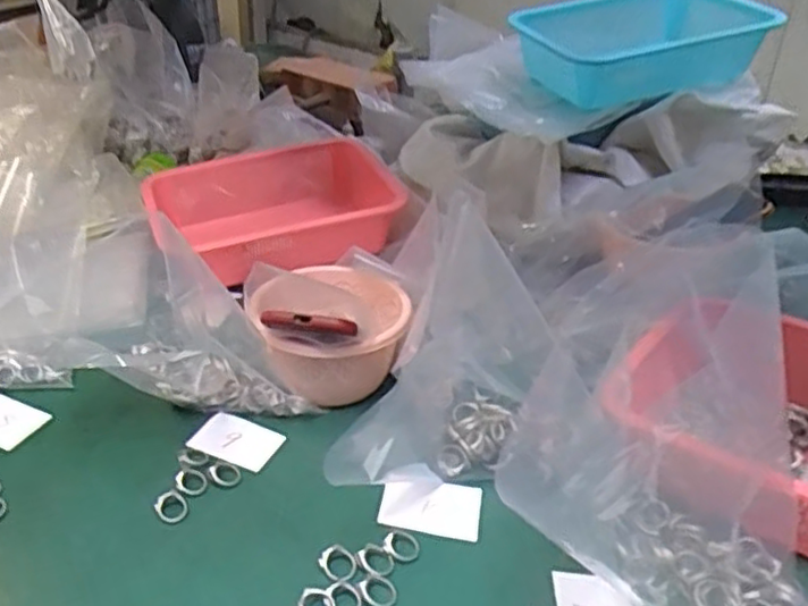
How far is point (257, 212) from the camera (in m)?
0.905
